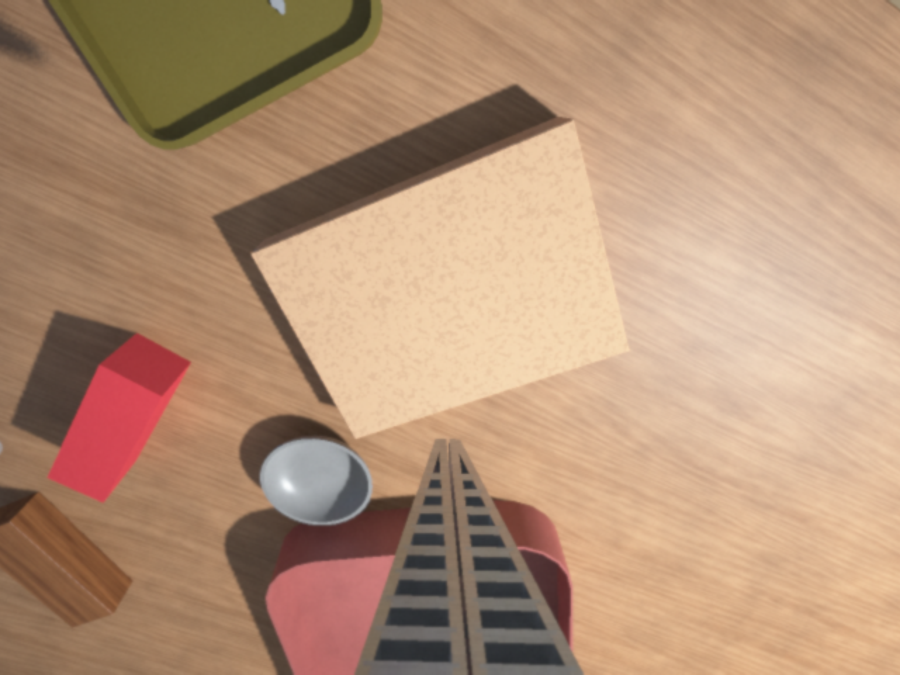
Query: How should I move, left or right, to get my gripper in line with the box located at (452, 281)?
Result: Should be right.
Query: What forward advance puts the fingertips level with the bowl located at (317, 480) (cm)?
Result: That'd be 19.7 cm.
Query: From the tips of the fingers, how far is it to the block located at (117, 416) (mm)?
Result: Distance is 293 mm.
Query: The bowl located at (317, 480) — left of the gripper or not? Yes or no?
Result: yes
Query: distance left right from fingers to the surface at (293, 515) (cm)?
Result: 11.5 cm to the left, roughly.
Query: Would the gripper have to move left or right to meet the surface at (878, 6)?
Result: Easy: right.
